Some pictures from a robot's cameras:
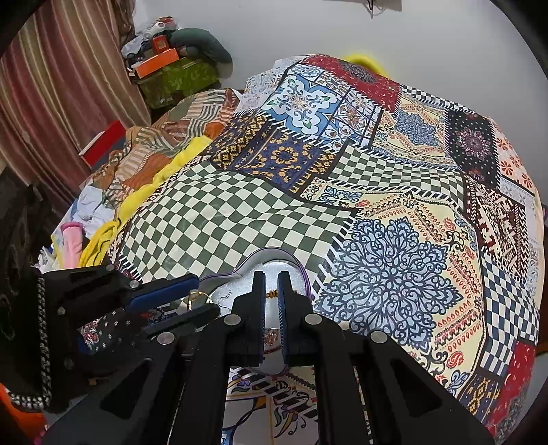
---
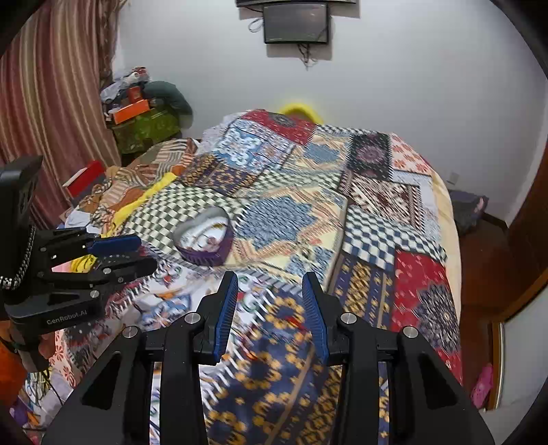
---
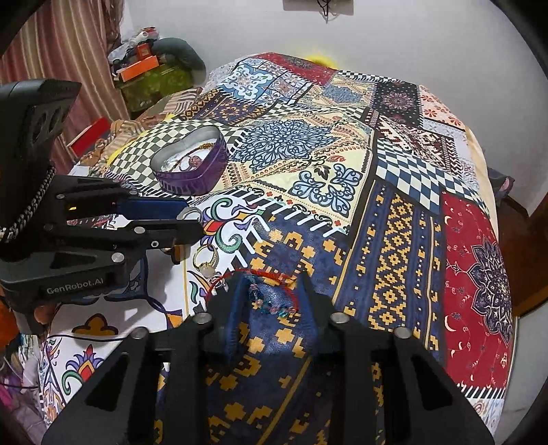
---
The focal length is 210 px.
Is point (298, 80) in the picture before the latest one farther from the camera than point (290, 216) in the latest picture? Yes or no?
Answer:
yes
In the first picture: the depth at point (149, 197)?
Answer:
30.8 centimetres
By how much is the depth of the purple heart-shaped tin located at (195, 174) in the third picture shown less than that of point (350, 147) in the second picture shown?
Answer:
43.9 centimetres
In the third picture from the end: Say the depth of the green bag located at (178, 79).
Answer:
102.3 centimetres
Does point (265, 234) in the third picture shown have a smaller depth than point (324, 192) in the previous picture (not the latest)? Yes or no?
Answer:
yes
